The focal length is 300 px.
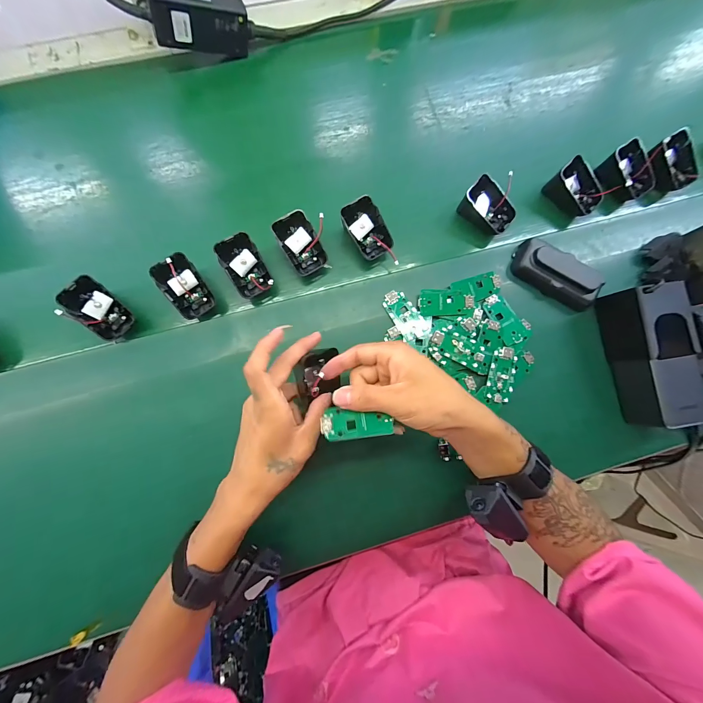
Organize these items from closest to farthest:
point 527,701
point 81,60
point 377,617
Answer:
1. point 527,701
2. point 377,617
3. point 81,60

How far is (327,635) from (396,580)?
0.383 feet

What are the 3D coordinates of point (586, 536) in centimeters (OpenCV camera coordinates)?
(22.0, 17.3, 28.1)

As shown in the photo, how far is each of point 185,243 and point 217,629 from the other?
2.517 ft

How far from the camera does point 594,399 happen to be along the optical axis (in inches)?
14.63

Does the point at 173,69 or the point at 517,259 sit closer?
the point at 517,259

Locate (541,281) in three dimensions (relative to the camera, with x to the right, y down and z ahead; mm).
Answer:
(231, -85, 367)

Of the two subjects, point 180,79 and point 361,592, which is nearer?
point 361,592

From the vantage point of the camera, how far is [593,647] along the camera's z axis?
243mm

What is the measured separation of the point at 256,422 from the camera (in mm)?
253

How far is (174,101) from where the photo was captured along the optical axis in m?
0.505

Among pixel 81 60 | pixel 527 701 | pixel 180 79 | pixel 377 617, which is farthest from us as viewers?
pixel 180 79

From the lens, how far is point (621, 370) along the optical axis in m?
0.360

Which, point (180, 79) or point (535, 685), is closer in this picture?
point (535, 685)

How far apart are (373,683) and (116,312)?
47.0cm

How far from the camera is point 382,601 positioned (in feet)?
1.167

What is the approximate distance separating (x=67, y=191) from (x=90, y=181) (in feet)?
0.099

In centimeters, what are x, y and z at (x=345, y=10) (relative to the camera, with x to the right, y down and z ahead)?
(-0.9, -50.9, 45.0)

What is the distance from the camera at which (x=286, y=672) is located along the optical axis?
0.350 meters

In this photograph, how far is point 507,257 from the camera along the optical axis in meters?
0.389

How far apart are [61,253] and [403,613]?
2.044 feet

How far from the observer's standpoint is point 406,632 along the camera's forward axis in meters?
0.337

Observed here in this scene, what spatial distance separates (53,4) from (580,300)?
0.857 meters
